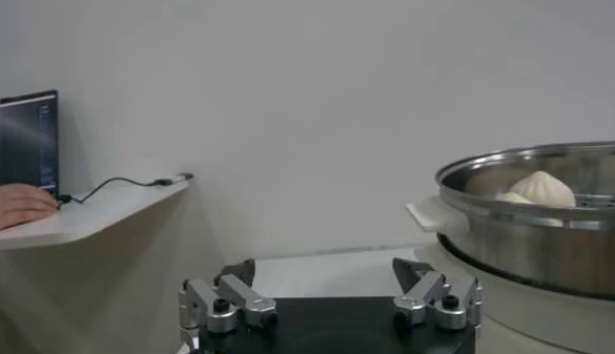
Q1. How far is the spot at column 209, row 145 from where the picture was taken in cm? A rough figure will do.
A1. The spot at column 209, row 145 sits about 75cm away.

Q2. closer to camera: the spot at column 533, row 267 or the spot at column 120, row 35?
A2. The spot at column 533, row 267, I think.

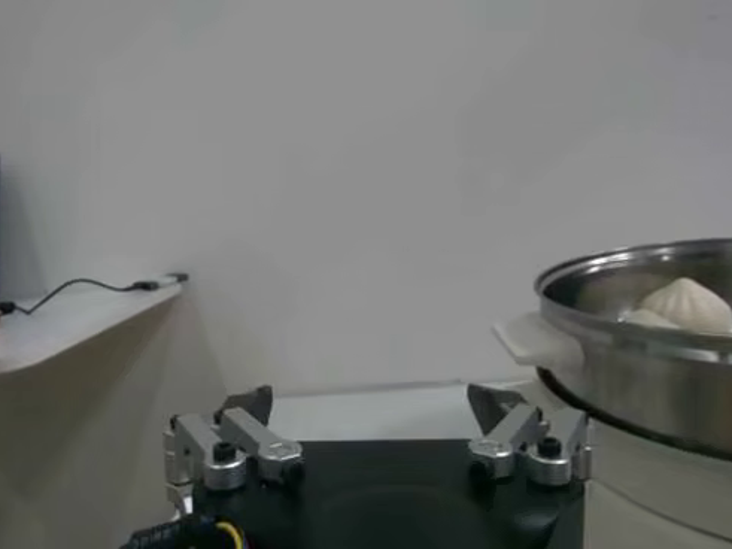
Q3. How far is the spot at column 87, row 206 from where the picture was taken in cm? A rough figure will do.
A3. The spot at column 87, row 206 sits about 75cm away.

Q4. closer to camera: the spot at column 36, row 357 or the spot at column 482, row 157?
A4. The spot at column 36, row 357, I think.

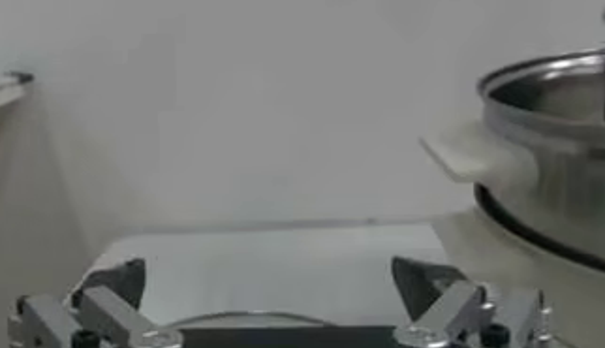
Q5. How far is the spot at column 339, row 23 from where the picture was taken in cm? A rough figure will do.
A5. The spot at column 339, row 23 sits about 69cm away.

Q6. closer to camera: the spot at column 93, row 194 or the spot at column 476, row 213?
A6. The spot at column 476, row 213, I think.

